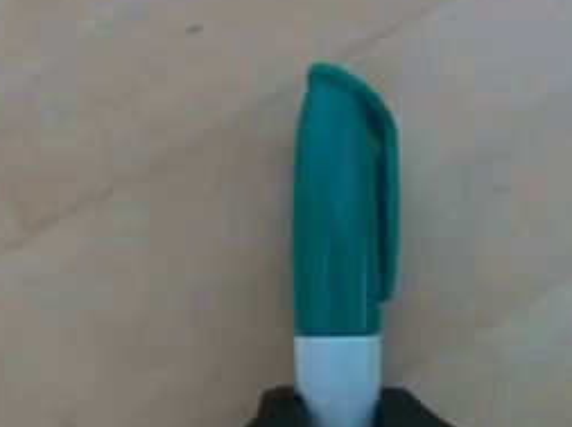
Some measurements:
| true width of the teal cap | 0.6 inches. |
| the teal cap longest visible dimension | 1.4 inches. |
| the teal cap depth value | 3.8 inches. |
